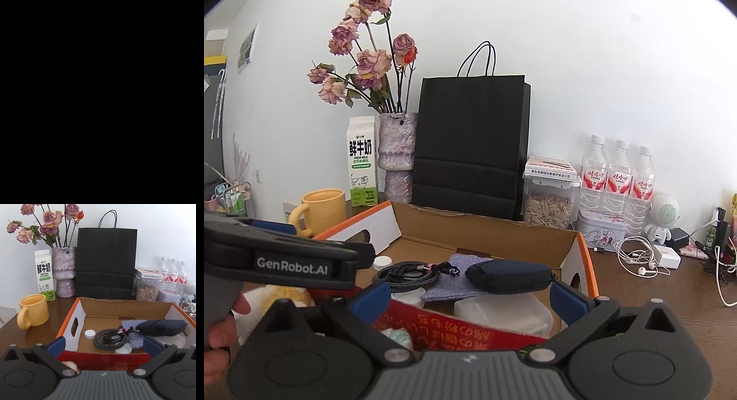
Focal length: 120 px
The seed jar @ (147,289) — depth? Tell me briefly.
Measured from the camera, the seed jar @ (147,289) is 49.8 centimetres away.
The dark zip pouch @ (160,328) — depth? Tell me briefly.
Measured from the camera, the dark zip pouch @ (160,328) is 23.7 centimetres away.
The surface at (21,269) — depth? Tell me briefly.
Measured from the camera, the surface at (21,269) is 65.6 centimetres away.
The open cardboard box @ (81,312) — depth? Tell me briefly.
Measured from the camera, the open cardboard box @ (81,312) is 37.3 centimetres away.
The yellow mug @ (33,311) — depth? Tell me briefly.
Measured from the camera, the yellow mug @ (33,311) is 32.8 centimetres away.
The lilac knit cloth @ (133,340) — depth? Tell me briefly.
Measured from the camera, the lilac knit cloth @ (133,340) is 27.3 centimetres away.
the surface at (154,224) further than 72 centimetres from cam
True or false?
False
